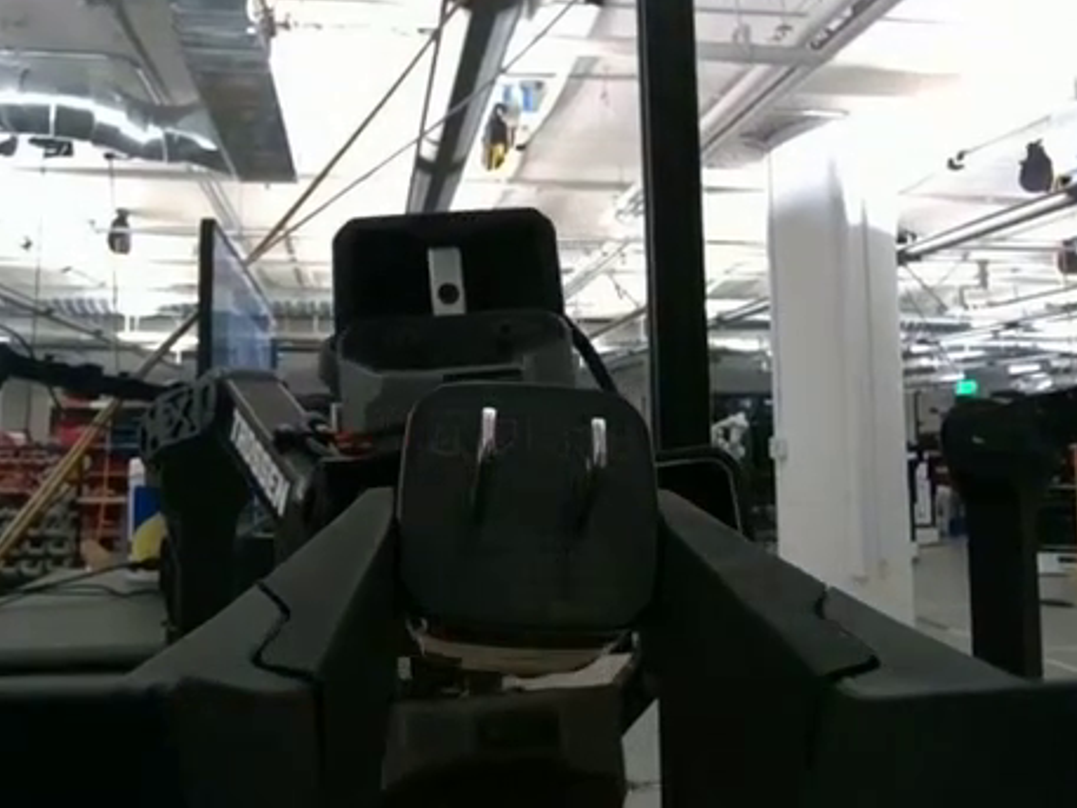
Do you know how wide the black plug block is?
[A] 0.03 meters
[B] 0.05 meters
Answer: A
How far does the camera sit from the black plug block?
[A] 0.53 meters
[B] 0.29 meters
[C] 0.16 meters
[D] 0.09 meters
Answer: D
